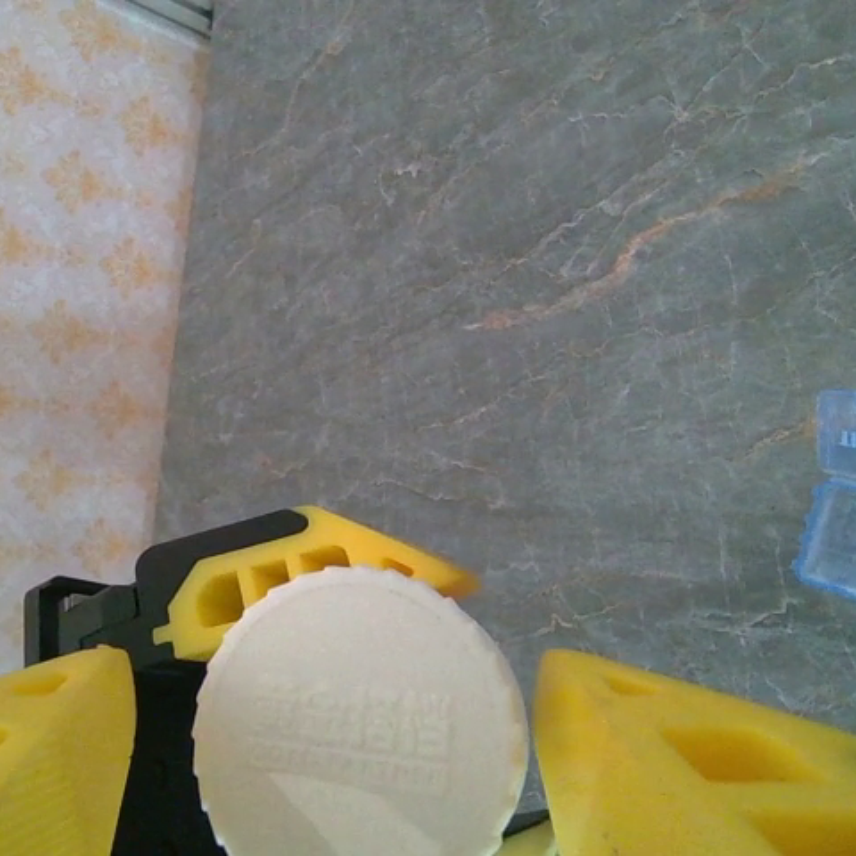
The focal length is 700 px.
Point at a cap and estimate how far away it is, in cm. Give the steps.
Position in the image: (361, 714)
Endpoints: (198, 708), (525, 708)
Size in pixels = 525 - 198 = 327 px
Physical size: about 4.1 cm
Depth = focal length * physical size / size in pixels = 700 * 4.1 / 327 = 8.8 cm
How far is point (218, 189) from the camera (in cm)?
62.8
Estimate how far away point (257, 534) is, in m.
0.153
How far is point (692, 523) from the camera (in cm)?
30.3
